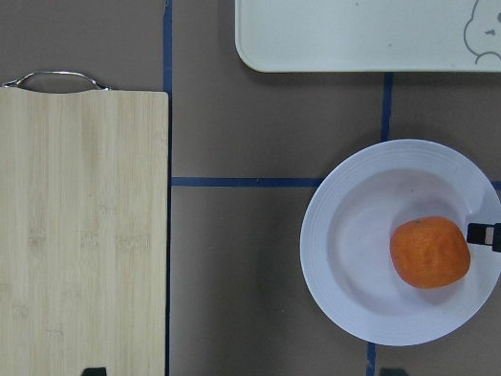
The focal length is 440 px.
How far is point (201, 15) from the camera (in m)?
0.474
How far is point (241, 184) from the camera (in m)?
0.495
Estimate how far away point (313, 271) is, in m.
0.477
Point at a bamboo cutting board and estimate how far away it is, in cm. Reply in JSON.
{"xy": [56, 177], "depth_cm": 48.2}
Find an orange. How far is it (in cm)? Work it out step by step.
Position in the image: (428, 248)
Edge pixels: (420, 218), (439, 286)
Apparent size = √((439 − 420)² + (286 − 218)²) = 71 px
True size ≈ 7.2 cm
Distance from the camera = focal length × true size / apparent size = 440 × 7.2 / 71 = 44.6 cm
